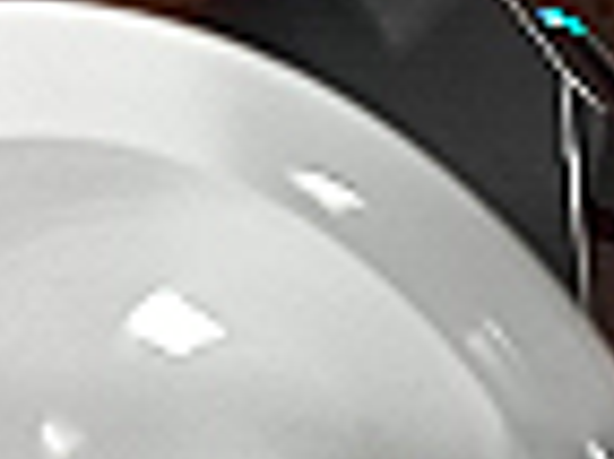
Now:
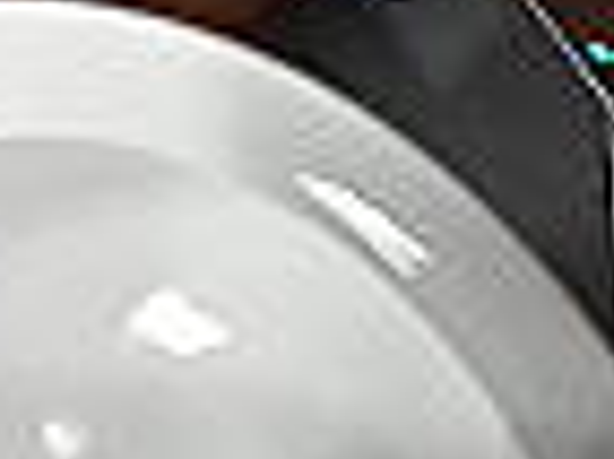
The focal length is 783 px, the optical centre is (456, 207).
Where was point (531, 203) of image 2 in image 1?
[487, 165]
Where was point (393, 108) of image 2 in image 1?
[352, 75]
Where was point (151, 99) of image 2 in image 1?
moved
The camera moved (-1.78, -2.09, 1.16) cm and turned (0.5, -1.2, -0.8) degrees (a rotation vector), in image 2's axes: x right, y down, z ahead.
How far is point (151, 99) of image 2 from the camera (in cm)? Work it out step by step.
Match in image 1: it moved, so can't triangulate
Estimated depth ≈ 12.5 cm
